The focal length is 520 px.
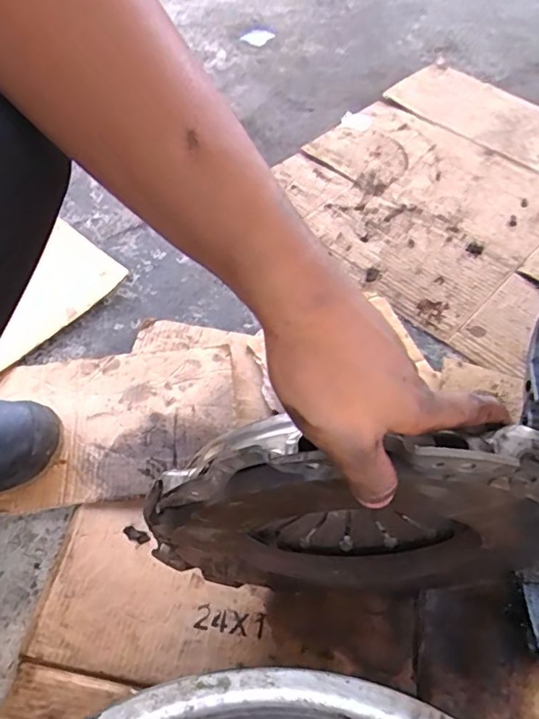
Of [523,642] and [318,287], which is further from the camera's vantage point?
[523,642]

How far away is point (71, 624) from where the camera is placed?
47.8 cm

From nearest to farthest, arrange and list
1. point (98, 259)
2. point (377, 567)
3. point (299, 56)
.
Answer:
point (377, 567) → point (98, 259) → point (299, 56)

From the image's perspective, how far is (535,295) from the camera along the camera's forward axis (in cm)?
76.5

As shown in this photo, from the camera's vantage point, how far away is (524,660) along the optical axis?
480 mm

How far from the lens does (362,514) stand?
0.45 m

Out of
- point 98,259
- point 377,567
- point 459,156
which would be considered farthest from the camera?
point 459,156

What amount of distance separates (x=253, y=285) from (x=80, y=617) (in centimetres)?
42.1

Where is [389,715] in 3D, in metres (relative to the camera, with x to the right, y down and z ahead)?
(0.077, 0.230, 0.322)

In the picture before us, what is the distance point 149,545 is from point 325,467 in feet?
1.09

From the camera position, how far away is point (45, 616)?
0.48 metres

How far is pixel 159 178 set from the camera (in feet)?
0.74

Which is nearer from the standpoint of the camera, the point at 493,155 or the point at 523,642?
the point at 523,642

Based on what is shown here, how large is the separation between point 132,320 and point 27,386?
161 millimetres

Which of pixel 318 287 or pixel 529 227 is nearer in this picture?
pixel 318 287

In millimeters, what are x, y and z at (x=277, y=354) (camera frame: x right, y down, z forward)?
(3, -2, 237)

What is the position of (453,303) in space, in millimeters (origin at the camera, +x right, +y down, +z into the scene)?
(255, -76, 753)

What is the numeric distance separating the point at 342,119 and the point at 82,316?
0.63 metres

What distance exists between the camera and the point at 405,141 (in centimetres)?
98.1

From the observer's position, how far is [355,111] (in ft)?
3.36

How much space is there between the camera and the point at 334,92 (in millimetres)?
1068

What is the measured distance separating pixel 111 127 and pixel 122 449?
1.398ft

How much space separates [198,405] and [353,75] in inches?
33.18
